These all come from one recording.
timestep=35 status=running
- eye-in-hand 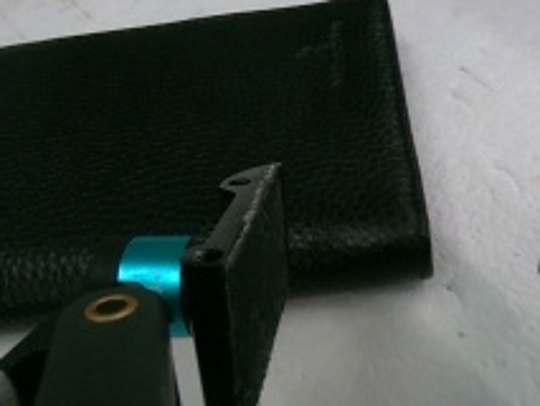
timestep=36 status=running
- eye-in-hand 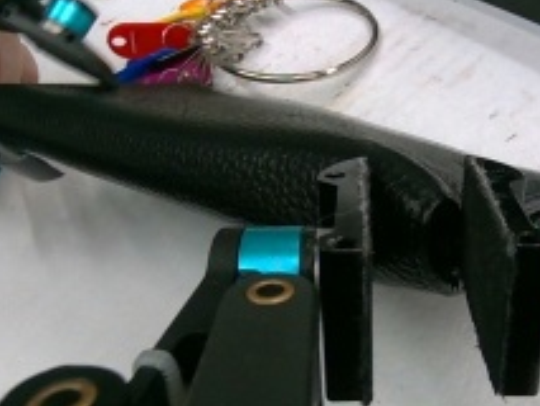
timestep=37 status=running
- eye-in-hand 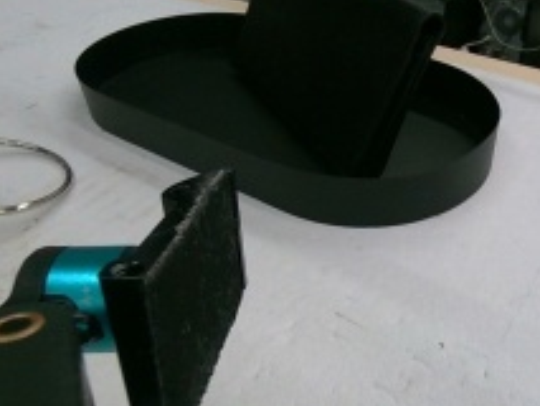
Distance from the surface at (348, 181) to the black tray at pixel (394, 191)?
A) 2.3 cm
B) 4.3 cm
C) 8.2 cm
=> A)
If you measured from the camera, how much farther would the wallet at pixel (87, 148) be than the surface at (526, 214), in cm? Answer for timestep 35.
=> 2.1 cm
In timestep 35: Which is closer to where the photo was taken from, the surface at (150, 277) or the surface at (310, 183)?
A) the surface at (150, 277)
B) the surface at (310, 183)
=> A)
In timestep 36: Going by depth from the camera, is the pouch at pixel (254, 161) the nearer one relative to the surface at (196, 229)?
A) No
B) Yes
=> B)
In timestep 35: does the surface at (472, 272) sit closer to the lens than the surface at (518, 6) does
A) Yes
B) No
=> A)
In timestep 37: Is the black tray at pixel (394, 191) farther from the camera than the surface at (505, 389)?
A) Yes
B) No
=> A)
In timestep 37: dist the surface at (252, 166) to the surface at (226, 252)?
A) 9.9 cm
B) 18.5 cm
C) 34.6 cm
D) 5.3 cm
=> B)
